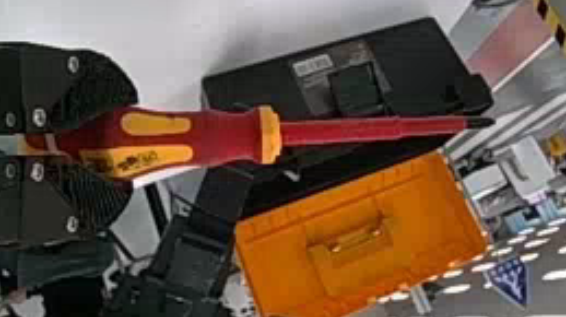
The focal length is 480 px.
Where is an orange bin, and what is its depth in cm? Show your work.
Pixel: (339, 250)
Edges: (249, 285), (469, 206)
Apparent size = √((469 − 249)² + (285 − 206)²) = 234 px
Physical size ≈ 35.9 cm
Distance from the camera = focal length × physical size / apparent size = 480 × 35.9 / 234 = 73.6 cm
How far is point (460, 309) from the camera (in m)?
8.297
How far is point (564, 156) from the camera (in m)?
9.695
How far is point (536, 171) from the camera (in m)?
8.407
